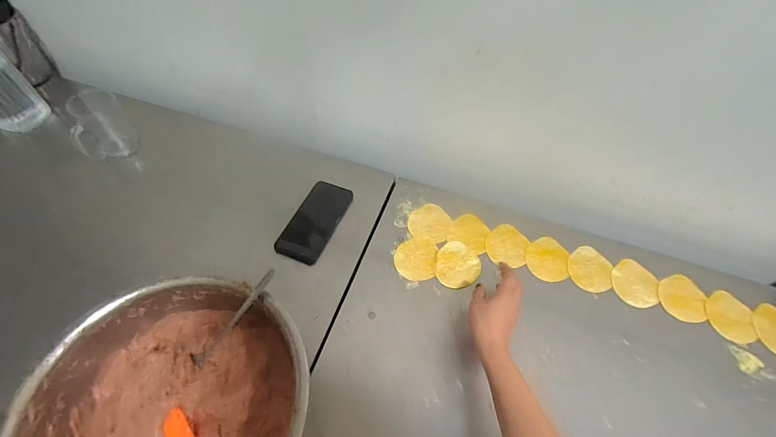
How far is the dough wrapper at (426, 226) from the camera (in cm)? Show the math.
Opposite edges: (408, 216), (448, 227)
Real span ~ 7.7 cm
Apparent span = sqrt((448 - 408)**2 + (227 - 216)**2) = 41 px
Focal length ~ 360 px
Depth = focal length * real span / apparent span = 360 * 7.7 / 41 = 67.6 cm
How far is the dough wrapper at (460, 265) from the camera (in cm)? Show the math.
Opposite edges: (457, 241), (457, 289)
Real span ~ 8.2 cm
Apparent span = 289 - 241 = 48 px
Depth = focal length * real span / apparent span = 360 * 8.2 / 48 = 61.5 cm
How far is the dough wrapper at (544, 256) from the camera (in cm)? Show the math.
Opposite edges: (547, 236), (547, 282)
Real span ~ 8.1 cm
Apparent span = 282 - 236 = 46 px
Depth = focal length * real span / apparent span = 360 * 8.1 / 46 = 63.4 cm
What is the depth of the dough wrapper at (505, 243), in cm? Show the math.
Opposite edges: (485, 243), (529, 243)
Real span ~ 7.8 cm
Apparent span = 529 - 485 = 44 px
Depth = focal length * real span / apparent span = 360 * 7.8 / 44 = 63.8 cm
